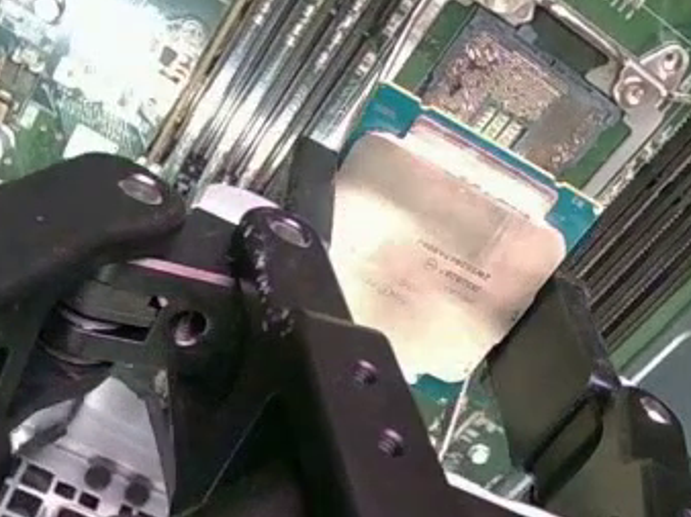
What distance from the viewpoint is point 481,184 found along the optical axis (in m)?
0.14

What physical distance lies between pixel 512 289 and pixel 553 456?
3.4 cm

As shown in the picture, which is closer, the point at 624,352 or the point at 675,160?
the point at 675,160

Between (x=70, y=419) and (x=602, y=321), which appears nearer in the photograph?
(x=602, y=321)

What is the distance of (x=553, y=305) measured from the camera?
0.15 metres

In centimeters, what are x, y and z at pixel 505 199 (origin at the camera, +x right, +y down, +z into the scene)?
(2.8, -1.0, 14.2)

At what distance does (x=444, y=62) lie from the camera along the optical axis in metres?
0.23

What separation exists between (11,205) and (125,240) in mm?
13

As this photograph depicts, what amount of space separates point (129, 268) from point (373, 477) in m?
0.04

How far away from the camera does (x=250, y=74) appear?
0.23 m

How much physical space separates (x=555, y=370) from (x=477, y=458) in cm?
17.3

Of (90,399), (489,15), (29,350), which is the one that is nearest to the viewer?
(29,350)

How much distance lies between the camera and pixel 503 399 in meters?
0.15

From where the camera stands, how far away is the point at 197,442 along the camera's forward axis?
0.10 meters

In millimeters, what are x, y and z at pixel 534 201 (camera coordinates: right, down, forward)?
(34, -10, 143)

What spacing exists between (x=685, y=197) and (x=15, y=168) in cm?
20.3

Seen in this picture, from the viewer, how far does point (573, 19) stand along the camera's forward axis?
217 mm

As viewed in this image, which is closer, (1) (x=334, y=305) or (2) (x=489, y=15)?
(1) (x=334, y=305)

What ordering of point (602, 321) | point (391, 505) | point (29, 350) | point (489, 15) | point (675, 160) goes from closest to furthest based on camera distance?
1. point (391, 505)
2. point (29, 350)
3. point (489, 15)
4. point (675, 160)
5. point (602, 321)

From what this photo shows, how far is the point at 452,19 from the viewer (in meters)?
0.22

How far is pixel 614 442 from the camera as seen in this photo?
0.11m

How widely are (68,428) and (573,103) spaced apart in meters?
0.22

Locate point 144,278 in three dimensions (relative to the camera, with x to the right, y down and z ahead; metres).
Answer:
(-0.025, 0.003, 0.102)
